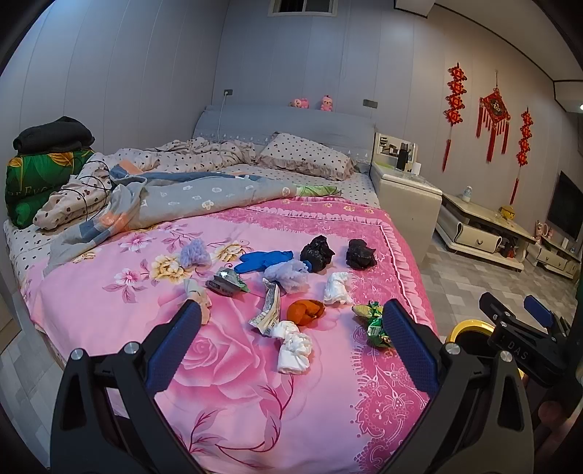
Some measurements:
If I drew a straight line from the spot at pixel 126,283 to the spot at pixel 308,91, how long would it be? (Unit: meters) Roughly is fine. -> 2.56
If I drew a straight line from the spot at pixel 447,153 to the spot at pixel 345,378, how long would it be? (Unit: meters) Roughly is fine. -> 2.72
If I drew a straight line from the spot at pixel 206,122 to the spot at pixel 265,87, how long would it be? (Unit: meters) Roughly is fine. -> 0.82
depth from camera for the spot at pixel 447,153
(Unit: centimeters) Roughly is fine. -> 201
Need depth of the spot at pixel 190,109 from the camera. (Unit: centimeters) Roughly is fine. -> 212
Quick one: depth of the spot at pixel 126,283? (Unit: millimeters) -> 352
